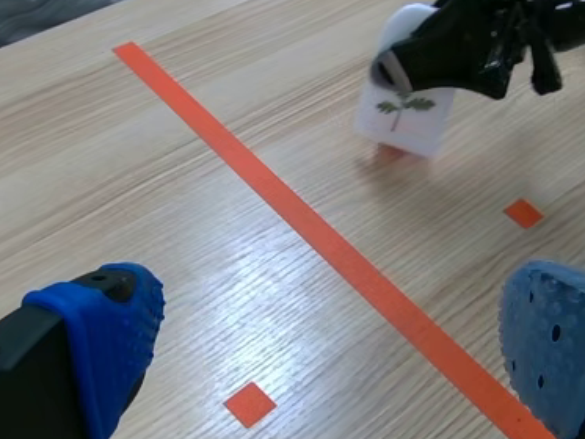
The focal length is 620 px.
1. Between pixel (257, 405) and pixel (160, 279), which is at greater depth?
pixel (160, 279)
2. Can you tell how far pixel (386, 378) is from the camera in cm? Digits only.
32.6
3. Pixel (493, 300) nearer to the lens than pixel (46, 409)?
no
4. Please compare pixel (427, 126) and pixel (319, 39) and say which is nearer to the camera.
pixel (427, 126)
